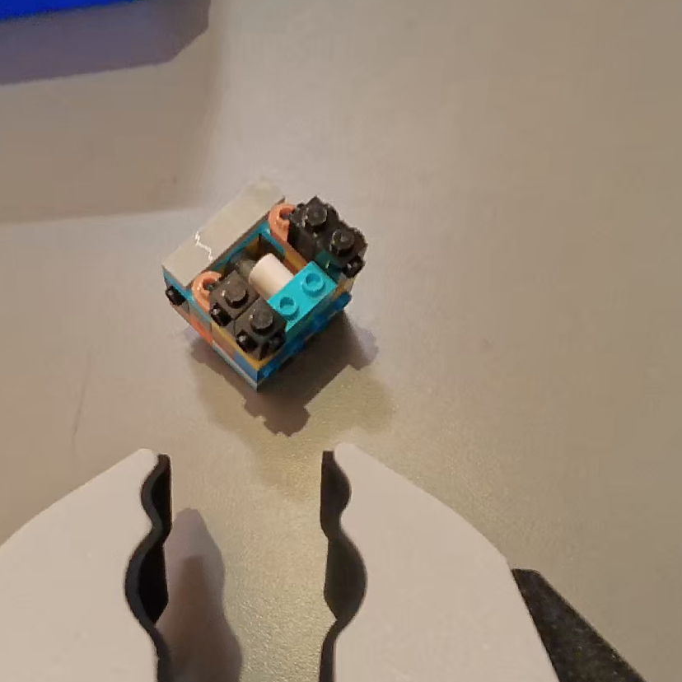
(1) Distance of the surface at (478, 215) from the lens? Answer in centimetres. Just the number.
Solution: 19.4
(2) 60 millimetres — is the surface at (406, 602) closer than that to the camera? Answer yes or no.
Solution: no
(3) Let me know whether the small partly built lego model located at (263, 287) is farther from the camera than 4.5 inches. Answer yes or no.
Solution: yes
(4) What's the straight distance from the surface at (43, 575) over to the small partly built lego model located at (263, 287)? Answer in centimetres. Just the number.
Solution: 8.7
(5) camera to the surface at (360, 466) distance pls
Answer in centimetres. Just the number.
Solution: 11.7
